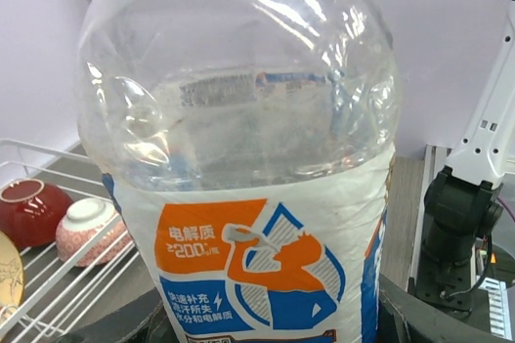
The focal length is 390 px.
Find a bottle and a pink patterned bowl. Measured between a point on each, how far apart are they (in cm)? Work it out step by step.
Bottle: at (240, 105), depth ~ 6.9 cm
Pink patterned bowl: at (88, 215), depth ~ 51.7 cm
Offset across the image ~ 26.5 cm
Depth offset = 51.7 - 6.9 = 44.8 cm
Distance = sqrt(offset across the image**2 + depth offset**2) = sqrt(26.5**2 + 44.8**2) = 52.1 cm
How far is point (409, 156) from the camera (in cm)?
81.4
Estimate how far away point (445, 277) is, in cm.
52.4
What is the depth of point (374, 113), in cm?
7.3
